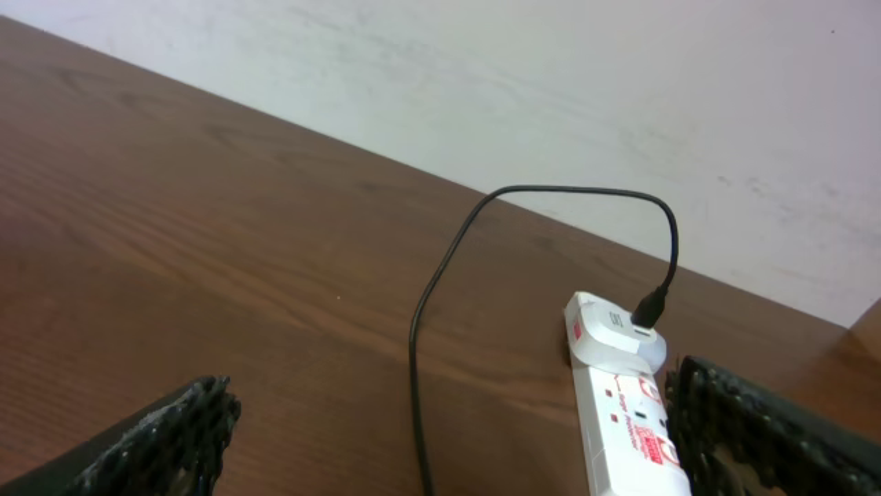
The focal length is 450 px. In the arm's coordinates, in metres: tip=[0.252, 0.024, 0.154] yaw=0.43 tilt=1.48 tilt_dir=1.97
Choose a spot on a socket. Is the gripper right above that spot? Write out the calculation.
Socket: pixel (627, 400)
Going straight down, the gripper lands: below the picture
Offset right in the picture ≈ 0.181 m
Offset up in the picture ≈ 0.157 m
Picture right, in the arm's axes = (cos(yaw), sin(yaw)) = (cos(0.43), sin(0.43)) = (0.909, 0.417)
Picture up, in the arm's axes = (-sin(yaw), cos(yaw)) = (-0.417, 0.909)
Move = offset right · picture right + offset up · picture up = 0.181 · (0.909, 0.417) + 0.157 · (-0.417, 0.909) = (0.099, 0.218) m
New position = tip + move = (0.252, 0.024) + (0.099, 0.218) = (0.351, 0.242) m
Length of the move = √(0.099² + 0.218²) = 0.239 m
Lined up (within 0.02 m)? 0.239 ≥ 0.02, so no
